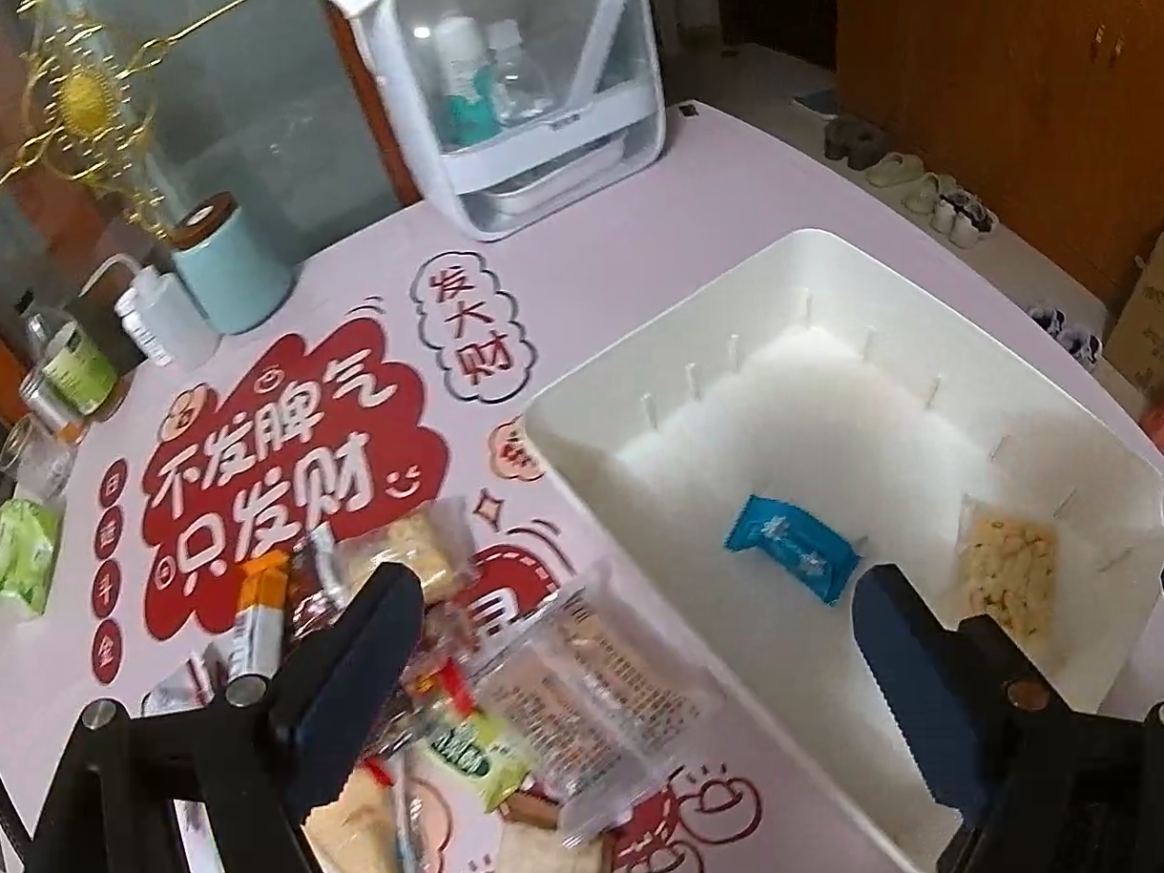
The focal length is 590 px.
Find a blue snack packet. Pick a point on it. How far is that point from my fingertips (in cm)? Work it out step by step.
Where the fingertips would meet: at (630, 565), depth: about 13.1 cm
Blue snack packet: at (793, 548), depth: about 30.9 cm
Ahead = object depth - fingertip depth = 30.9 - 13.1 = 17.8 cm
Right of the fingertips: about 9.0 cm
Down from the fingertips: about 4.0 cm
Distance = sqrt(ahead^2 + right^2 + down^2) = sqrt(17.8^2 + 9.0^2 + 4.0^2) = 20.3 cm
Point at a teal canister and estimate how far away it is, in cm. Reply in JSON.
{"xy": [230, 271], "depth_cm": 49.7}
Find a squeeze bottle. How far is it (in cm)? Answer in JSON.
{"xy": [158, 319], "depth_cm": 47.5}
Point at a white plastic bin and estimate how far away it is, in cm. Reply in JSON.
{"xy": [540, 424], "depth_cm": 32.0}
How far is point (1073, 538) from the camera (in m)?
0.292
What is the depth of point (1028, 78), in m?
1.195
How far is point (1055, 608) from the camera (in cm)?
27.4
